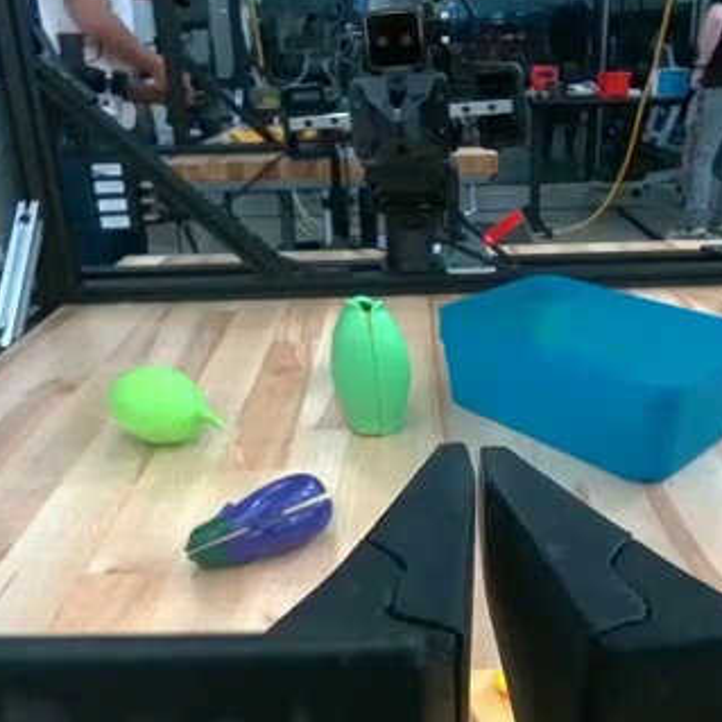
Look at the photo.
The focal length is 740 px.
Q: When the glossy purple plastic toy eggplant is pulled away from the blue tupperware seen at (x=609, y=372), which side of the glossy purple plastic toy eggplant goes last, left or right?
Options: left | right
A: right
Q: Suppose a caption reads 'the blue tupperware appears on the right side of the glossy purple plastic toy eggplant'. Is the caption correct?
Options: yes | no
A: yes
Q: Shooting from very close at one fixed distance, which of the glossy purple plastic toy eggplant or the blue tupperware would need more photos stitched together to cover all of it?
Options: the glossy purple plastic toy eggplant | the blue tupperware
A: the blue tupperware
Q: For a product photo, which of the glossy purple plastic toy eggplant or the blue tupperware would need the bigger light tent?
Options: the blue tupperware | the glossy purple plastic toy eggplant
A: the blue tupperware
